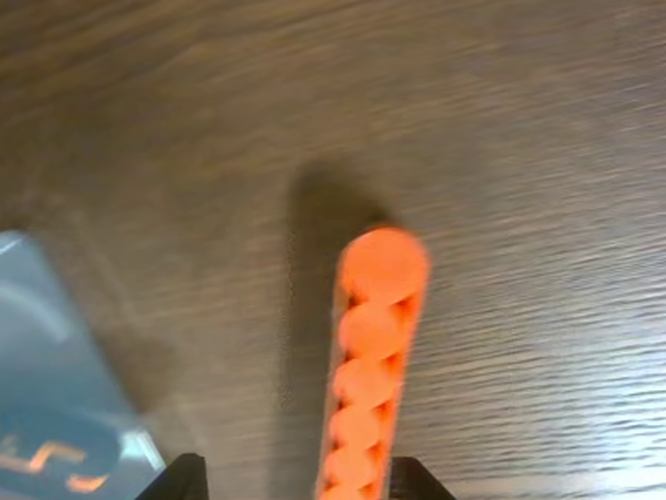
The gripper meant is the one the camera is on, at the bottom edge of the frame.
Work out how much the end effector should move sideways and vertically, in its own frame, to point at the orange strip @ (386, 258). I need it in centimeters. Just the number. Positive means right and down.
2.2, -2.4
